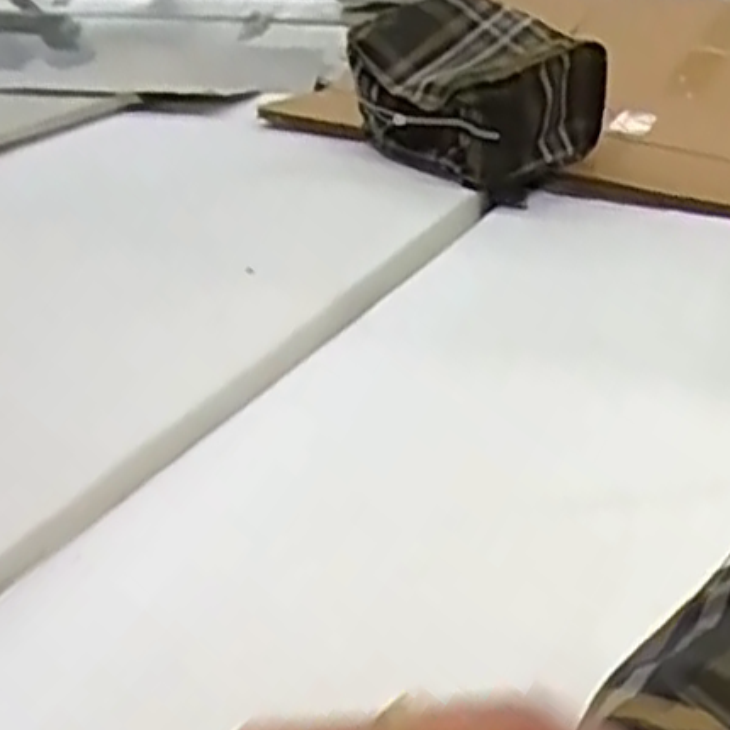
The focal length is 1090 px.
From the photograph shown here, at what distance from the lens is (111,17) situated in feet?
7.384

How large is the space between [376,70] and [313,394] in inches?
23.36

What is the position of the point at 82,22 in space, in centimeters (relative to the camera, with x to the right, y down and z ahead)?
(-57.4, -69.4, 222.1)

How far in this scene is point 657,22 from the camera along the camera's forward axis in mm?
1426

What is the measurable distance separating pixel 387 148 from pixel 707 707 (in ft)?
3.259

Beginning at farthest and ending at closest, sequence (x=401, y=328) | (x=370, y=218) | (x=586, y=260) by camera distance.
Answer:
1. (x=370, y=218)
2. (x=586, y=260)
3. (x=401, y=328)

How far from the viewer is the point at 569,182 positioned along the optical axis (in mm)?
1144

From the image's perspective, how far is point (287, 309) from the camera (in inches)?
33.53

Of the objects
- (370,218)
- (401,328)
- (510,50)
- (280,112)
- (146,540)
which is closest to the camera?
(146,540)

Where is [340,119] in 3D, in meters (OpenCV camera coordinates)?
(-0.032, -0.316, 1.415)

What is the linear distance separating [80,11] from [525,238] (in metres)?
1.530

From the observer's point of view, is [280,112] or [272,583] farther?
[280,112]

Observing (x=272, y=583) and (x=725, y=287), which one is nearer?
(x=272, y=583)

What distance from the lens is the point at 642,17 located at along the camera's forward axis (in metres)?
1.441

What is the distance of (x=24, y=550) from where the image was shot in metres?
0.597

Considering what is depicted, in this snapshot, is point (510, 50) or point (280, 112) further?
point (280, 112)

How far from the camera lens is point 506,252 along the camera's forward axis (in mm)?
973

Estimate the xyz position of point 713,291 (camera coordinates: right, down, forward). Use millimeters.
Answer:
(268, -56, 844)

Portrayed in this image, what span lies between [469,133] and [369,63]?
0.167 m

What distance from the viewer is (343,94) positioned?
1457 mm

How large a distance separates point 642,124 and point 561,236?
302 mm

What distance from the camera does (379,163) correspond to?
1.197 meters

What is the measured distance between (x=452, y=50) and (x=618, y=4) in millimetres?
423
